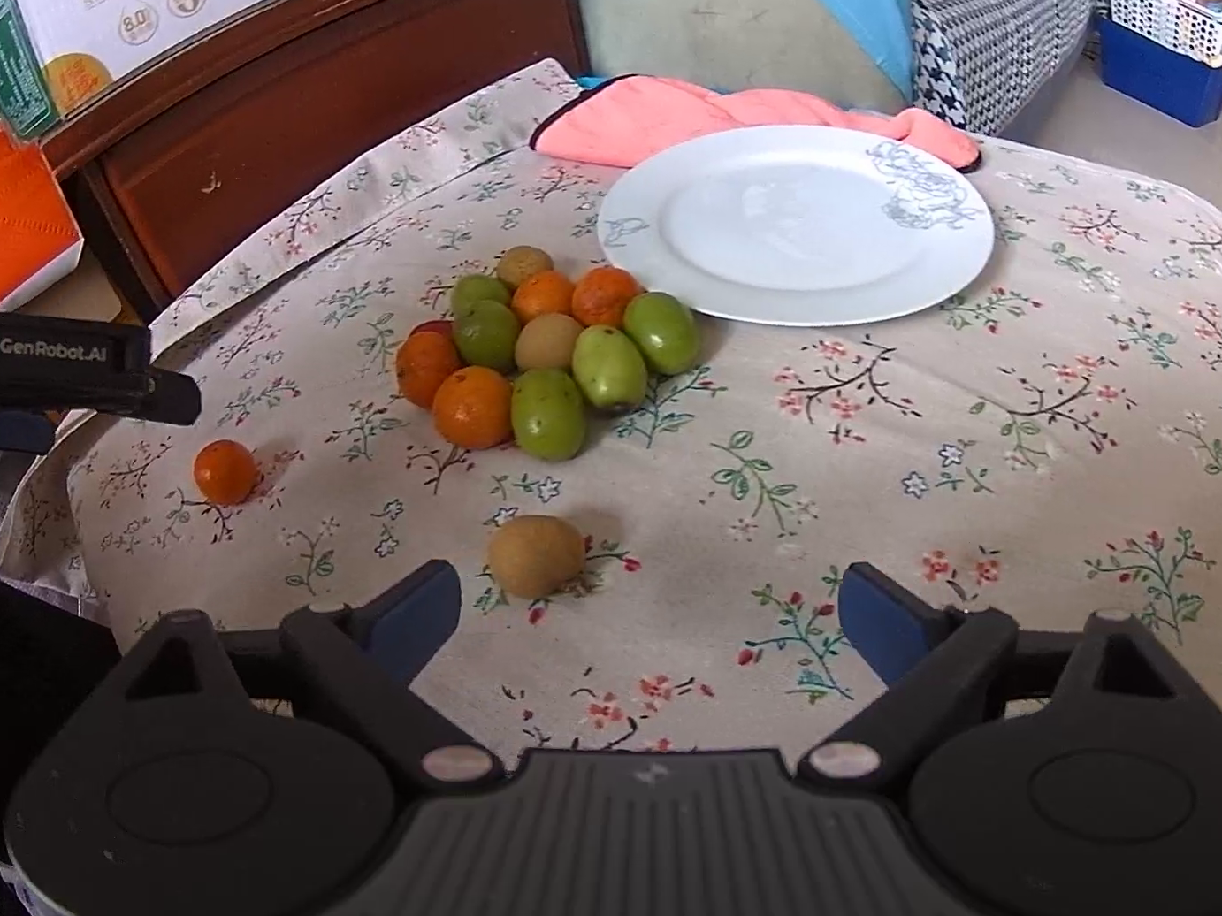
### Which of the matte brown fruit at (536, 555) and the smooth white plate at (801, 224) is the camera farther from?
I think the smooth white plate.

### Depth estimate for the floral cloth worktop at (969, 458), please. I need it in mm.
The floral cloth worktop at (969, 458) sits about 217mm away.

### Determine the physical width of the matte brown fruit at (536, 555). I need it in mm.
That'd be about 32mm.

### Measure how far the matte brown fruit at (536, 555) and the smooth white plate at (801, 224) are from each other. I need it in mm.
My estimate is 224mm.

